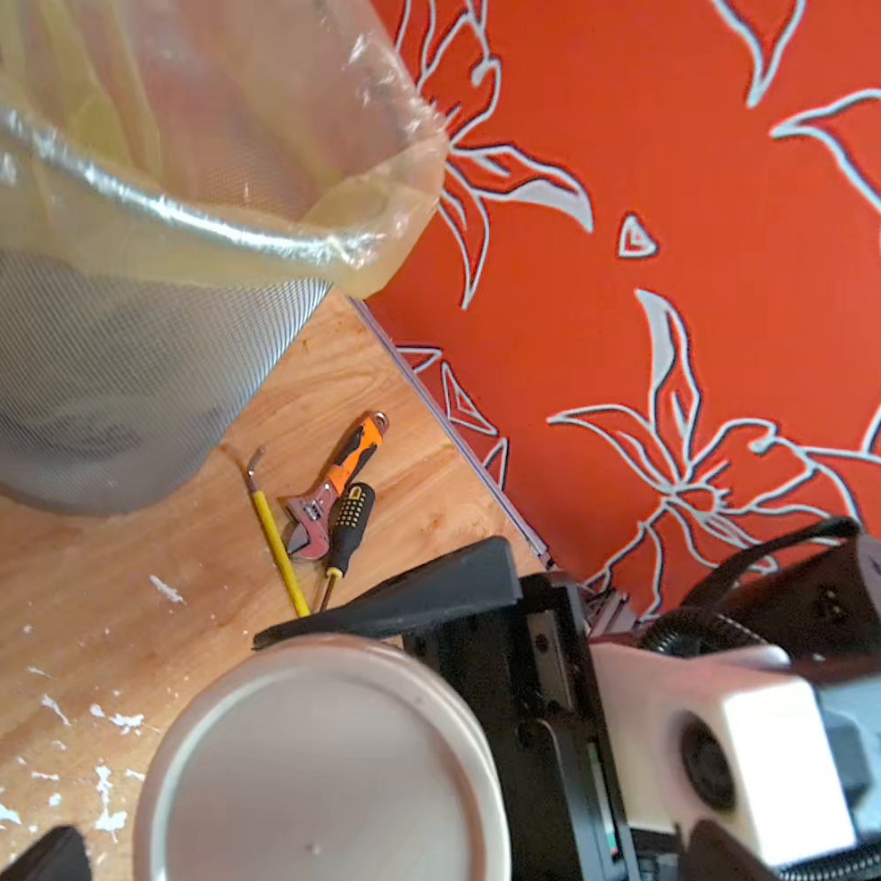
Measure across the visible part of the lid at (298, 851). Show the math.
Real size ≈ 7.0 cm
Edges: (136, 851), (508, 851)
Size in the image = 508 − 136 = 372 px
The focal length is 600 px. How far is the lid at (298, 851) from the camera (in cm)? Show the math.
Depth = focal length × real size ÷ size in the image = 600 × 7.0 ÷ 372 = 11.3 cm
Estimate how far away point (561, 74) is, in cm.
57.6
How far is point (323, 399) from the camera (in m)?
0.625
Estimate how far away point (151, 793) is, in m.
0.115
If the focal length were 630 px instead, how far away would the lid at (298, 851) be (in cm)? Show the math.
Depth = focal length × real size ÷ size in the image = 630 × 7.0 ÷ 372 = 11.9 cm
